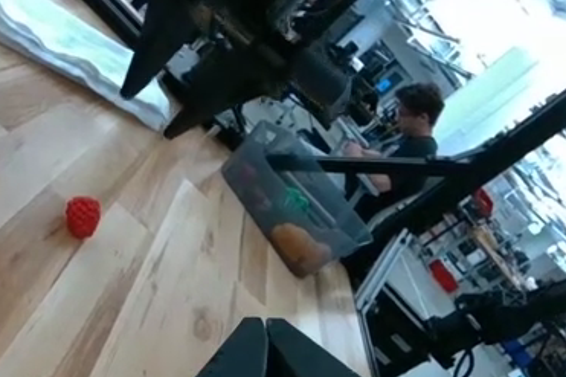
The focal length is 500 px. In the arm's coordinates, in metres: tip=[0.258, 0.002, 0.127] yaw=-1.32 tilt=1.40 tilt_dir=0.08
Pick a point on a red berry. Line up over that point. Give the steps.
Red berry: pixel (83, 209)
Going straight down, the gripper lands: below the image
Offset right in the image ~ -0.020 m
Offset up in the image ~ 0.212 m
Image right, in the arm's axes = (cos(yaw), sin(yaw)) = (cos(-1.32), sin(-1.32)) = (0.248, -0.969)
Image up, in the arm's axes = (-sin(yaw), cos(yaw)) = (0.969, 0.248)
Move = offset right * image right + offset up * image up = -0.020 * (0.248, -0.969) + 0.212 * (0.969, 0.248) = (0.200, 0.072) m
New position = tip + move = (0.258, 0.002) + (0.200, 0.072) = (0.458, 0.074) m
Length of the move = sqrt(0.200**2 + 0.072**2) = 0.213 m
Already lined up (within 0.02 m)? 0.213 >= 0.02, so no
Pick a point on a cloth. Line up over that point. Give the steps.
Cloth: pixel (19, 17)
Going straight down, the gripper lands: below the image
Offset right in the image ~ -0.148 m
Offset up in the image ~ 0.400 m
Image right, in the arm's axes = (cos(yaw), sin(yaw)) = (cos(-1.32), sin(-1.32)) = (0.248, -0.969)
Image up, in the arm's axes = (-sin(yaw), cos(yaw)) = (0.969, 0.248)
Move = offset right * image right + offset up * image up = -0.148 * (0.248, -0.969) + 0.400 * (0.969, 0.248) = (0.351, 0.243) m
New position = tip + move = (0.258, 0.002) + (0.351, 0.243) = (0.609, 0.245) m
Length of the move = sqrt(0.351**2 + 0.243**2) = 0.427 m
Already lined up (within 0.02 m)? 0.427 >= 0.02, so no
